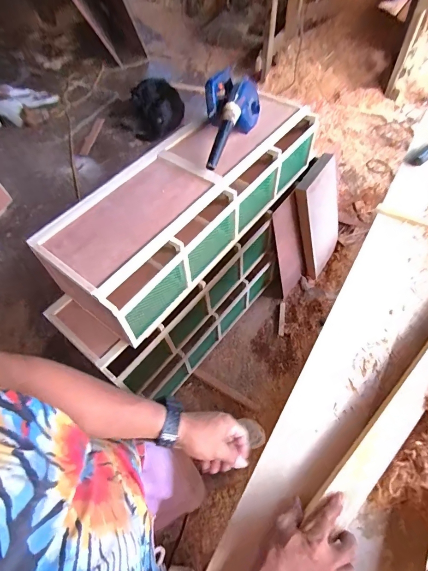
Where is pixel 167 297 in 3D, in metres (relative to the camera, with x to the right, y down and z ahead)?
(-0.148, 0.039, 1.033)

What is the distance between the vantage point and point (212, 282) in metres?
1.218

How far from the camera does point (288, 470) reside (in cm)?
56.6

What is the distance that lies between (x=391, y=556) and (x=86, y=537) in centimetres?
47.7

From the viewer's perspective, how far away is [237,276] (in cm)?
136.6

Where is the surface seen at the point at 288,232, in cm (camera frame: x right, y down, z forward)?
(35.3, -25.1, 154.0)

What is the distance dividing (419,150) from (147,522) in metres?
1.178

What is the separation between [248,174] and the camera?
112.3 centimetres

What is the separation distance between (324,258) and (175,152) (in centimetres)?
109.0

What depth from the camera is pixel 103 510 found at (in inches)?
14.19

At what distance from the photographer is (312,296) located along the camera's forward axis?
5.706ft

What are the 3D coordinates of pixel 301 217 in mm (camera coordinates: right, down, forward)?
(402, -313, 1504)

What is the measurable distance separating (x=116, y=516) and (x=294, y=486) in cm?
31.1

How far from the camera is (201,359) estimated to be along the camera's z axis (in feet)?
5.021

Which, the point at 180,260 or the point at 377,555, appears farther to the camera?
the point at 180,260

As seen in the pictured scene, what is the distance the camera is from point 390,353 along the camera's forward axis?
66.7 centimetres

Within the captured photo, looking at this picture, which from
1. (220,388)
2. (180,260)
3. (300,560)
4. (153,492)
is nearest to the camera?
(300,560)

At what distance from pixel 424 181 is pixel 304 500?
0.870 meters

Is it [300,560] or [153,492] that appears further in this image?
[153,492]

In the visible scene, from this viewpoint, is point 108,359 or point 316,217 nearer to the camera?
point 108,359

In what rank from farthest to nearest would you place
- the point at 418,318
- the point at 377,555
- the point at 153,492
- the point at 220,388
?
the point at 220,388 > the point at 418,318 > the point at 153,492 > the point at 377,555

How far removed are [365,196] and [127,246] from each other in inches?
75.08

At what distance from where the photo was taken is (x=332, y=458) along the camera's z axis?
57.2 centimetres
